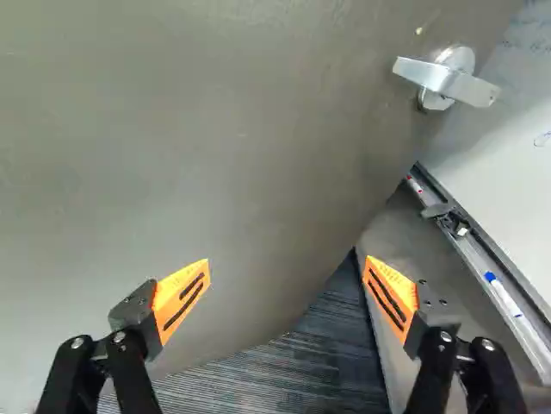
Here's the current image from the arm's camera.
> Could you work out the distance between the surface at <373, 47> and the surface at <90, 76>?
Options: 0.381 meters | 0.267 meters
0.267 meters
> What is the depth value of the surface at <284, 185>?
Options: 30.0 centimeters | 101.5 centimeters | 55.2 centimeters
30.0 centimeters
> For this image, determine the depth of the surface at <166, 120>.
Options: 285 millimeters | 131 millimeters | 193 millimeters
193 millimeters
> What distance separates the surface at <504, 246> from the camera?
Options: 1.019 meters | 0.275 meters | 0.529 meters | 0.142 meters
0.529 meters
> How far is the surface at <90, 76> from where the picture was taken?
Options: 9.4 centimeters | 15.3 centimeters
15.3 centimeters
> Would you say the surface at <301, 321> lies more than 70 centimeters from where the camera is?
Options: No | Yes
Yes
